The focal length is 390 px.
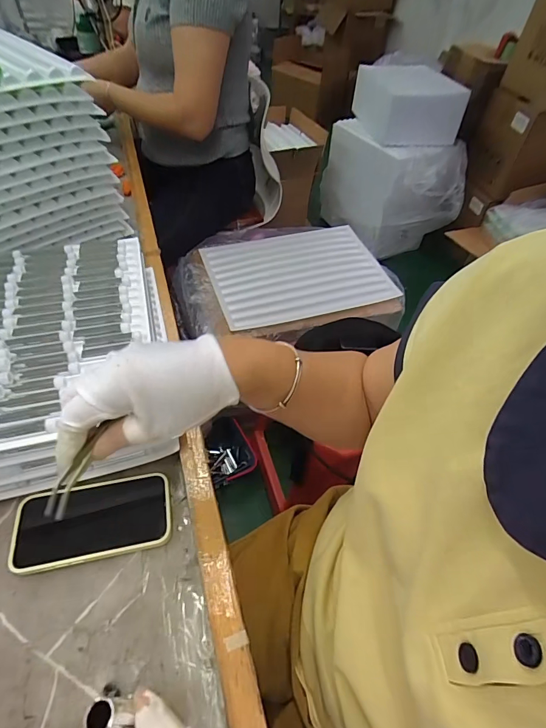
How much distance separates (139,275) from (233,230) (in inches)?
27.91

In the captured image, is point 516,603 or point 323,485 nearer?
point 516,603

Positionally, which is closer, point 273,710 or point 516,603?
point 516,603

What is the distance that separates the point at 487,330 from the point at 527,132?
68.31 inches

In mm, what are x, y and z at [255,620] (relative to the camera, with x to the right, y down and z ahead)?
(-19, 282, 424)

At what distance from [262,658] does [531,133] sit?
6.033 feet

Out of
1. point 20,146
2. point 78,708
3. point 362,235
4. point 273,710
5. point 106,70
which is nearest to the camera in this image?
point 78,708

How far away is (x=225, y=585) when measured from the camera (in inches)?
14.07

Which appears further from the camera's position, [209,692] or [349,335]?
[349,335]

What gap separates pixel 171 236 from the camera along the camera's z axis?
3.854 feet

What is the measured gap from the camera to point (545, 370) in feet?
0.600

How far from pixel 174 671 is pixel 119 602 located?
78 millimetres

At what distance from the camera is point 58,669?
328mm

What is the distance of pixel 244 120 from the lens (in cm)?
98.8

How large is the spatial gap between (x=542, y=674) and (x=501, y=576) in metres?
0.038

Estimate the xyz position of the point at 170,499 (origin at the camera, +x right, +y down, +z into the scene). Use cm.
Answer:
(-11.0, 14.6, 41.5)

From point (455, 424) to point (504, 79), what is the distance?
200.3 centimetres

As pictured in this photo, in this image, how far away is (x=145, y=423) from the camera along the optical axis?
255mm

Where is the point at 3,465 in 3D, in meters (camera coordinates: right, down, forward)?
(-0.255, 0.096, 0.364)

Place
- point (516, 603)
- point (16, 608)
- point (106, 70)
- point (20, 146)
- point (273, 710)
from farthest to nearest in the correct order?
point (106, 70) > point (20, 146) > point (273, 710) > point (16, 608) > point (516, 603)

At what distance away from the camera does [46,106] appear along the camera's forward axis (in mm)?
518

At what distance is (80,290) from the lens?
489mm

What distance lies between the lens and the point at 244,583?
0.434 metres
